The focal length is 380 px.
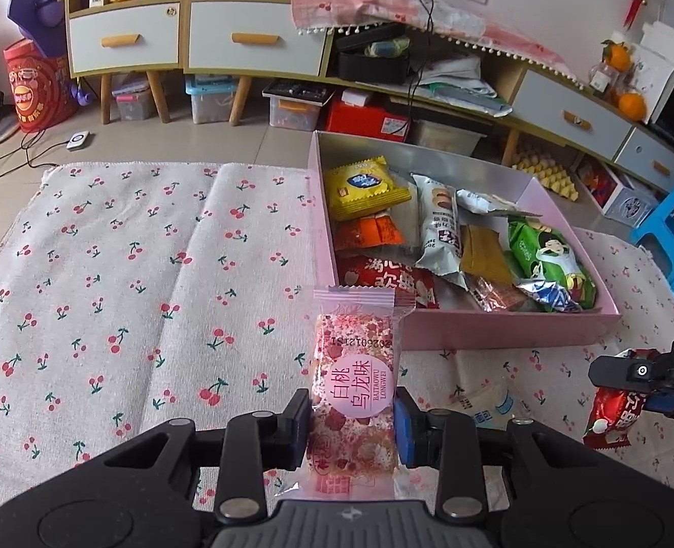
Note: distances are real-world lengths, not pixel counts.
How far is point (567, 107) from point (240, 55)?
949 millimetres

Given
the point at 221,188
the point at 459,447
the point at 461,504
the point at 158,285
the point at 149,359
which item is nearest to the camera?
the point at 461,504

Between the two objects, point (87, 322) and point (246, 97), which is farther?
point (246, 97)

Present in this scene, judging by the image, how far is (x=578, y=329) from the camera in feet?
0.837

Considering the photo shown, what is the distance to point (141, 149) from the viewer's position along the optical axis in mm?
919

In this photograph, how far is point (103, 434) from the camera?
0.554 feet

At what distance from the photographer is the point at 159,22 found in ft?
2.467

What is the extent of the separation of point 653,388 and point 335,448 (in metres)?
0.149

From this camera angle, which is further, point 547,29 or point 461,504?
point 547,29

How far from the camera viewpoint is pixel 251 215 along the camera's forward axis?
0.996ft

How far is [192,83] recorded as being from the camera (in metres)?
0.946

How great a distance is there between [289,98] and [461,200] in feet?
2.527

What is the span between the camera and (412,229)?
0.294 metres

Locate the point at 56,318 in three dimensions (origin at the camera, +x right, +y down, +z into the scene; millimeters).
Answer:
(-196, 26, 209)

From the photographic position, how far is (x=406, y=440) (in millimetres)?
101

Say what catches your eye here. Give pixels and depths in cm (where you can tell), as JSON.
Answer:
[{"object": "cherry-print cloth", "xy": [125, 294], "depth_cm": 23.3}, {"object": "clear wrapper", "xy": [354, 371]}, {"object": "pink box", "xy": [506, 327], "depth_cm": 23.6}, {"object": "red packet", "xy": [612, 414], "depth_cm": 16.4}, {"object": "pale packet", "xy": [485, 404], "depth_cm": 20.5}]

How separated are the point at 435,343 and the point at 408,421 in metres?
0.142

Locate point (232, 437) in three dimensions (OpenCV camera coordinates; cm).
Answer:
(-2.6, 3.9, 8.3)
